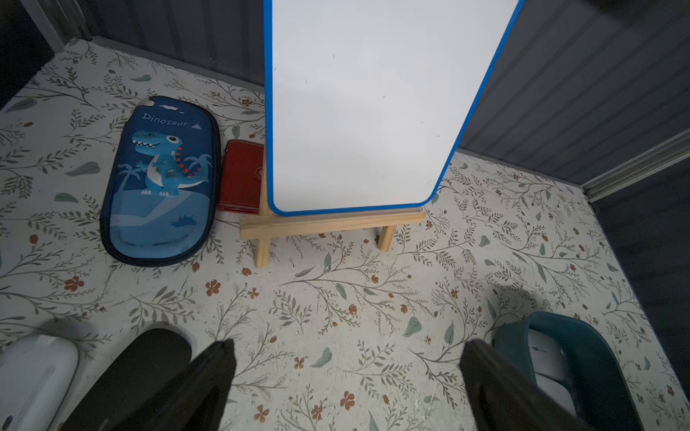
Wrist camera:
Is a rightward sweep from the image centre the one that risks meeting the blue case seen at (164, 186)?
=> No.
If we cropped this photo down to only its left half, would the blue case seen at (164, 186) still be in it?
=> Yes.
